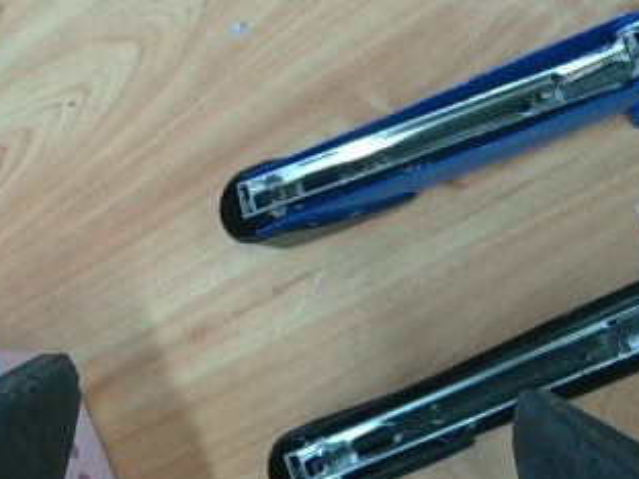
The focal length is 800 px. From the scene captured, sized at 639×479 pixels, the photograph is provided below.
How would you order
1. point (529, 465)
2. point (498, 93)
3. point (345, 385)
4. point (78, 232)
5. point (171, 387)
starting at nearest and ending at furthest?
point (529, 465)
point (498, 93)
point (345, 385)
point (171, 387)
point (78, 232)

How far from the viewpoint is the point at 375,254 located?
0.954 ft

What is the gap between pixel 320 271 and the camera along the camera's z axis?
299 millimetres

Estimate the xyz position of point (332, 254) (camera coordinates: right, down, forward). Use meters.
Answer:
(0.005, 0.006, 0.298)

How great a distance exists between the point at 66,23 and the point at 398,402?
0.234 m

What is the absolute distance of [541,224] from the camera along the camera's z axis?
0.882 ft

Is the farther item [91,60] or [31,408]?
[91,60]

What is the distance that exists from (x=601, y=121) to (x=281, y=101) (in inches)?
4.65

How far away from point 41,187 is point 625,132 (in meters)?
0.244

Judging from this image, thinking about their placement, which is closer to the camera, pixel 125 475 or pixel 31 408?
pixel 31 408

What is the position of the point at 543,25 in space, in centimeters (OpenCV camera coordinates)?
(7.5, -7.2, 27.9)

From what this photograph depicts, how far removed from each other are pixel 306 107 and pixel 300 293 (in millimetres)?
71

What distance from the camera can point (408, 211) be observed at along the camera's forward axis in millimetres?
288

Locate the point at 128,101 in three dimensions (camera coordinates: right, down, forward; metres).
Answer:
(-0.083, -0.059, 0.347)

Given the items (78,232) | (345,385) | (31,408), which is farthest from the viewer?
(78,232)

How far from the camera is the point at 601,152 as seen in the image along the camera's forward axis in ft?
0.868

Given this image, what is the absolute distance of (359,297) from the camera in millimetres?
291

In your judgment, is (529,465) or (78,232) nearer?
(529,465)

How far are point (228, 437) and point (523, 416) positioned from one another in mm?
181

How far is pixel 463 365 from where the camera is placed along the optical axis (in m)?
0.250

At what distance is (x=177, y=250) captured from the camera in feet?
1.069

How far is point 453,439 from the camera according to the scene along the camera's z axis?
0.814ft

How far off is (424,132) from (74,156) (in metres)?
0.170
